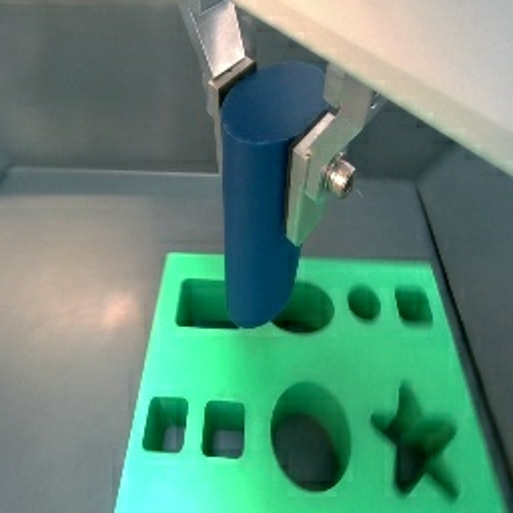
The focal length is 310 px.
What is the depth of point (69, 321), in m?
0.300
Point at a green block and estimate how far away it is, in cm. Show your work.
Pixel: (361, 355)
Edges: (141, 383), (463, 383)
Span in pixels = 463 - 141 = 322 px
Physical span ≈ 22.8 cm
Depth = focal length · physical span / span in pixels = 310 · 22.8 / 322 = 22.0 cm
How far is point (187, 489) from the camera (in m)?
0.187
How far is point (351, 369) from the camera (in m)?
0.224
